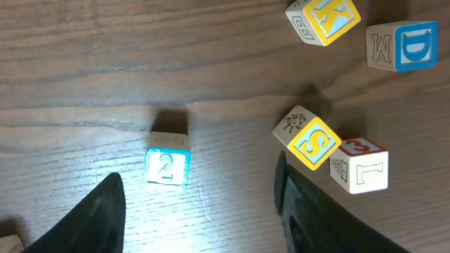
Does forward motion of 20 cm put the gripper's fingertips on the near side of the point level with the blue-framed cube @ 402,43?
nope
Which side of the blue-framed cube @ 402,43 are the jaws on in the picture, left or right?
left
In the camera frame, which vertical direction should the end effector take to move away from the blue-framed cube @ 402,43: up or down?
down
